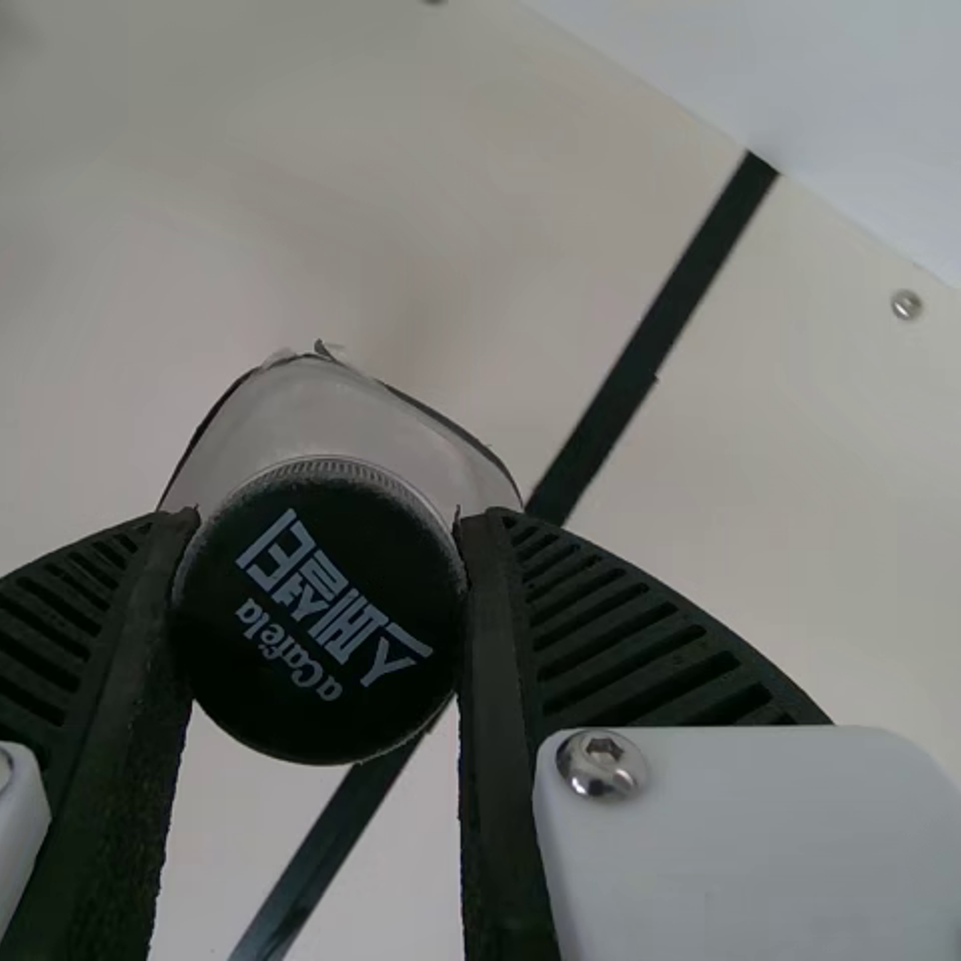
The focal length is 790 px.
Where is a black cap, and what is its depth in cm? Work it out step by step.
Pixel: (319, 589)
Edges: (319, 459), (319, 761)
Apparent size = 761 - 459 = 302 px
Actual size ≈ 4.0 cm
Depth = focal length × actual size / apparent size = 790 × 4.0 / 302 = 10.5 cm
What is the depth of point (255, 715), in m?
0.101
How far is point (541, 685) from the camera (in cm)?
8.0
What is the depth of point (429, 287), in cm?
33.5
